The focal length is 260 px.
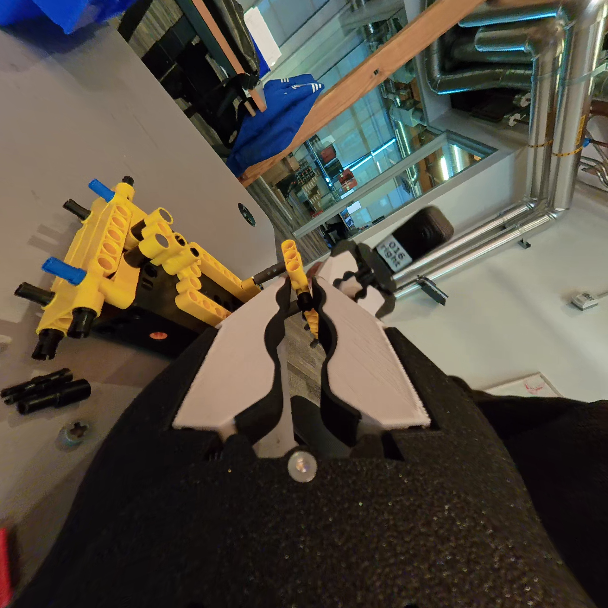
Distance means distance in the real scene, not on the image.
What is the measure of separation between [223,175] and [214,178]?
0.036 metres

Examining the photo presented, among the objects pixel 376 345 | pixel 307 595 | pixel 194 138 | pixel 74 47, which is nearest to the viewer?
pixel 307 595

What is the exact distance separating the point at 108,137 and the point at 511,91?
4.060 metres

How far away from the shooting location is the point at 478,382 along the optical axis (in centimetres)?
214.9

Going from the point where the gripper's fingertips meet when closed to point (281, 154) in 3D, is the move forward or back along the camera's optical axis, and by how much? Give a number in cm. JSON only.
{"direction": "forward", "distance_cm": 222.1}

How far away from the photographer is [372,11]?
3.667 metres

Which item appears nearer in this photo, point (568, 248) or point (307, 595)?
point (307, 595)

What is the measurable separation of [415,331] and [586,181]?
2.159 meters

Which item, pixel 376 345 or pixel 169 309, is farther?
pixel 169 309

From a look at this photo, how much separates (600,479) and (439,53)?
13.625 feet

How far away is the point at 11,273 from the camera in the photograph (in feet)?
0.302

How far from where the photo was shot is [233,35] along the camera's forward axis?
1004 mm

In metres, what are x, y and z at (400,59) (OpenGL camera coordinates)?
(0.762, 1.932, -2.015)

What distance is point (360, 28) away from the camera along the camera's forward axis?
478.6 cm

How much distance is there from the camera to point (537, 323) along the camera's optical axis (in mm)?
2135

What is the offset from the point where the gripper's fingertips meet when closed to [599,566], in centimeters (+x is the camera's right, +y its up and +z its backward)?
(20.0, -19.2, -2.0)

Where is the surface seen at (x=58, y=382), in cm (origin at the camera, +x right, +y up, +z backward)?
(-8.2, -2.6, -8.5)

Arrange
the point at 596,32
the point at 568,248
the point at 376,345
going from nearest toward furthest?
the point at 376,345 < the point at 596,32 < the point at 568,248

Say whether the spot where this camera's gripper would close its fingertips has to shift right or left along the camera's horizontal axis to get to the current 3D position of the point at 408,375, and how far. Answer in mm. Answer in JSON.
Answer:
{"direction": "right", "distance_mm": 31}

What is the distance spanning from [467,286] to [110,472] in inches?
121.41

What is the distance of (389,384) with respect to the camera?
7.4cm

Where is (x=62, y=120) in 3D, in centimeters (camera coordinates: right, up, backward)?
(-13.8, 10.5, -14.5)

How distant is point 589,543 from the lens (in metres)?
0.183

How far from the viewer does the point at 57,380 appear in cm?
8.5

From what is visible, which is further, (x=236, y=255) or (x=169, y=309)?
(x=236, y=255)

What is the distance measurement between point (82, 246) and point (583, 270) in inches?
125.55

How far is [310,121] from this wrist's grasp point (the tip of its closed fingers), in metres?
2.606
